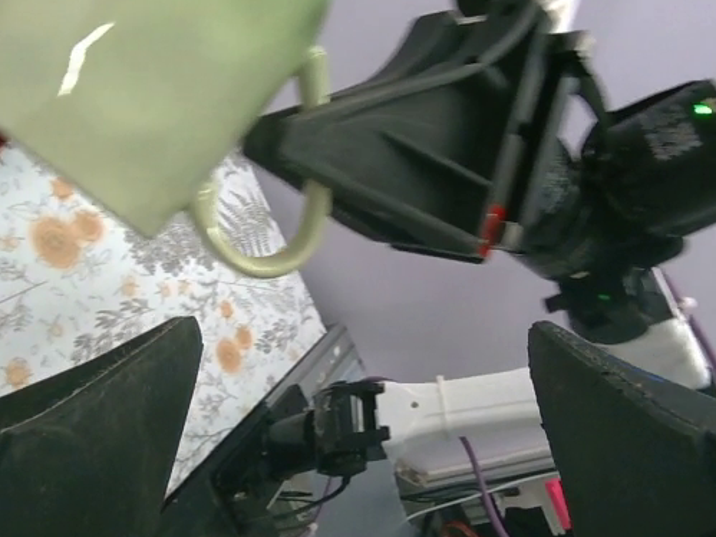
Which half of a mirrored copy of this photo contains the mug @ <122, 42>, left or right?
Answer: right
On the horizontal interval spanning the centers of the mug @ <122, 42> and the handle @ <300, 249>, which end, left or right, is the mug @ <122, 42> at?
Answer: left
If you cropped rows off the bottom of the photo one at a time, which of the handle @ <300, 249> or the mug @ <122, 42> would disappear first?
Answer: the handle
To touch the mug @ <122, 42>, would the camera have to travel farther than the handle @ <300, 249> is from it?
Answer: no
Compared with the handle @ <300, 249>, does the mug @ <122, 42> have more room between it and the photo's top edge?
Answer: no
